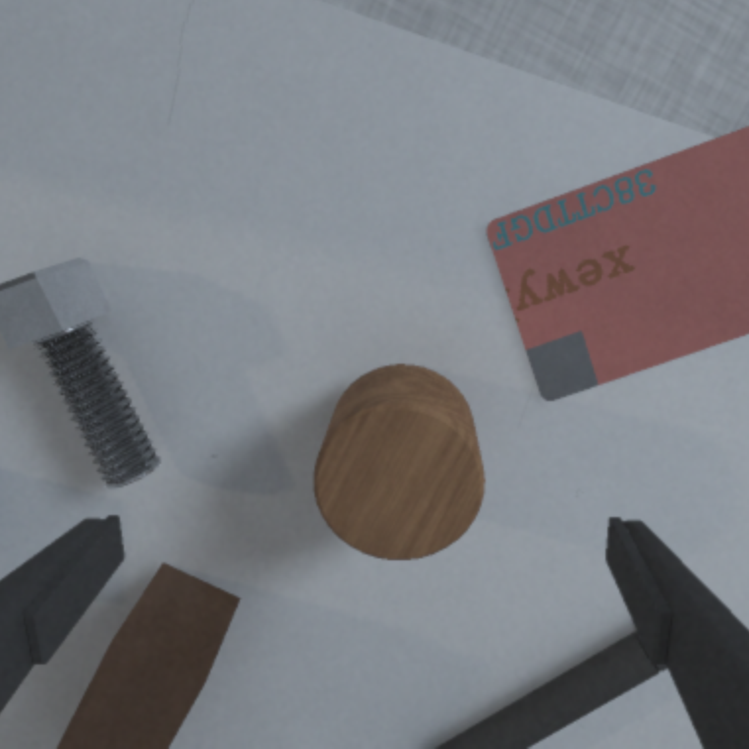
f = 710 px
shift to point the gripper at the bolt near column 77, row 362 - left 7.7 cm, then up 1.5 cm
finger alignment to the marker near column 563, row 698 - right 5.3 cm, then down 9.5 cm
the spot at column 164, row 65 lateral position vs fingertips - left 5.4 cm
L/R of the card near column 667, row 258 w.r.t. gripper - right
lateral move to align with the cylinder near column 400, row 464 - right 0.5 cm
the block near column 154, row 665 vertical alignment error from the gripper's centerline, hand camera - down 6.0 cm
